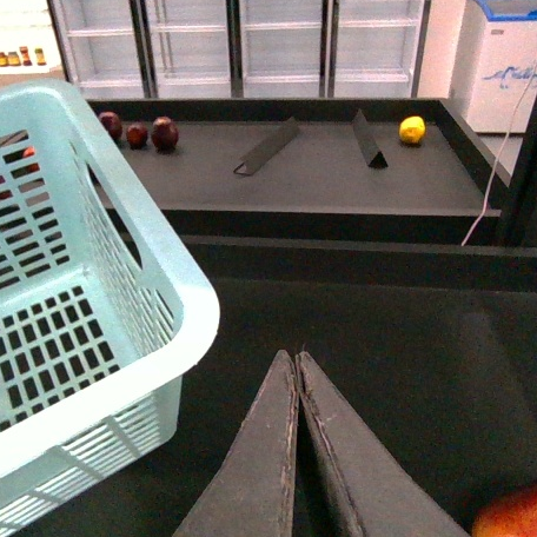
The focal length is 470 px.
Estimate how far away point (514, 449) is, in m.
0.51
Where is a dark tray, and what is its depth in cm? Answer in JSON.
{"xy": [408, 317], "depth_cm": 69.6}
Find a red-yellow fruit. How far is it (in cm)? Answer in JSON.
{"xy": [536, 514], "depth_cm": 40.0}
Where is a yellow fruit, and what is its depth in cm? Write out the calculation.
Position in the image: (413, 130)
Edge pixels: (412, 115), (412, 146)
Span in the image = 146 - 115 = 31 px
Real span: about 8.2 cm
Depth = focal length * real span / span in the image = 470 * 8.2 / 31 = 124.3 cm
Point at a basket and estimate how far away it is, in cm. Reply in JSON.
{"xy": [55, 271], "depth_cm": 46.7}
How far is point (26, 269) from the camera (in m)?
0.45
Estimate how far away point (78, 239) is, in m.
0.46
